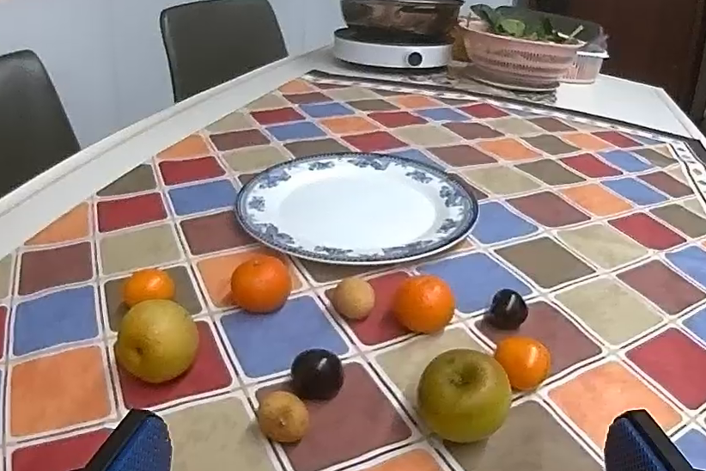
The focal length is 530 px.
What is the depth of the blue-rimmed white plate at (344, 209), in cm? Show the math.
Physical size ≈ 21.4 cm
Opposite edges: (236, 208), (476, 208)
Apparent size = 476 − 236 = 240 px
Depth = focal length × physical size ÷ apparent size = 530 × 21.4 ÷ 240 = 47.3 cm
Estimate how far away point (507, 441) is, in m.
0.272
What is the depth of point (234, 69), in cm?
109.8
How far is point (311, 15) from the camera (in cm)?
211.9
